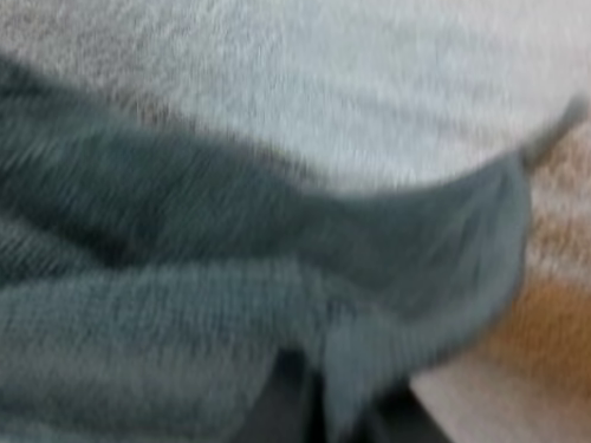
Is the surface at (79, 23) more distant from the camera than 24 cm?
yes

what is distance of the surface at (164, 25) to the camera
41.2 cm from the camera.

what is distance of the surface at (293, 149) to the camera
Around 38.9 cm.

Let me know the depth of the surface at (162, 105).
It's 40.8 cm away.

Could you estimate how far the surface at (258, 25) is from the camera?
I'd say 39.9 cm.

